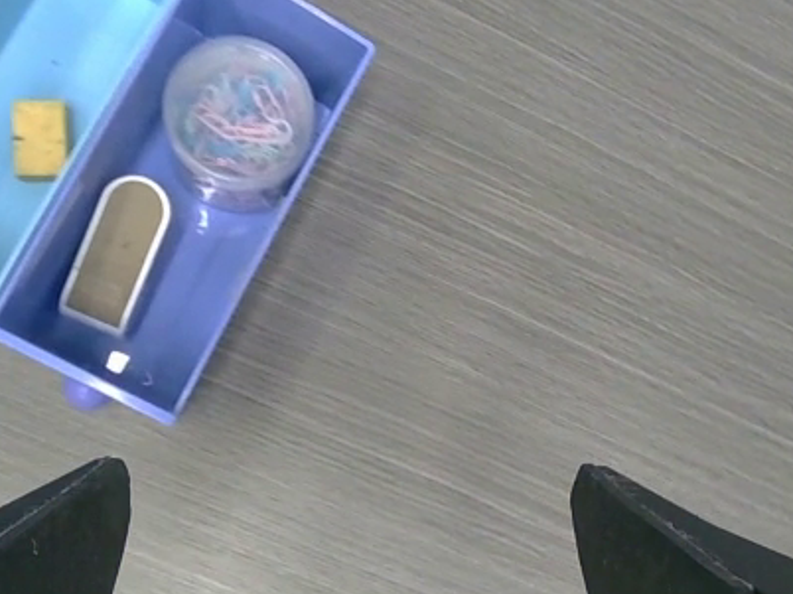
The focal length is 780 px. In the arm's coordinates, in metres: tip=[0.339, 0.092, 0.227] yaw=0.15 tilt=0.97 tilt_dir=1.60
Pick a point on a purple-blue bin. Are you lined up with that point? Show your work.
Purple-blue bin: pixel (148, 368)
Going straight down, the gripper lands at: (275, 461)
Error right in the picture ~ -0.058 m
Error up in the picture ~ 0.041 m
Picture right, in the arm's axes = (cos(yaw), sin(yaw)) = (cos(0.15), sin(0.15)) = (0.989, 0.149)
Picture up, in the arm's axes = (-sin(yaw), cos(yaw)) = (-0.149, 0.989)
Move = error right * picture right + error up * picture up = -0.058 * (0.989, 0.149) + 0.041 * (-0.149, 0.989) = (-0.063, 0.032) m
Goal = tip + move = (0.339, 0.092) + (-0.063, 0.032) = (0.276, 0.124) m
Distance to move = sqrt((-0.063)**2 + 0.032**2) = 0.071 m
Lined up (within 0.02 m)? 0.071 >= 0.02, so no
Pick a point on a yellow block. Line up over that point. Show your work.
Yellow block: pixel (38, 121)
Going straight down, the gripper lands at: (275, 461)
Error right in the picture ~ -0.106 m
Error up in the picture ~ 0.143 m
Picture right, in the arm's axes = (cos(yaw), sin(yaw)) = (cos(0.15), sin(0.15)) = (0.989, 0.149)
Picture up, in the arm's axes = (-sin(yaw), cos(yaw)) = (-0.149, 0.989)
Move = error right * picture right + error up * picture up = -0.106 * (0.989, 0.149) + 0.143 * (-0.149, 0.989) = (-0.126, 0.126) m
Goal = tip + move = (0.339, 0.092) + (-0.126, 0.126) = (0.213, 0.218) m
Distance to move = sqrt((-0.126)**2 + 0.126**2) = 0.178 m
Lined up before the move (within 0.02 m)? 0.178 >= 0.02, so no
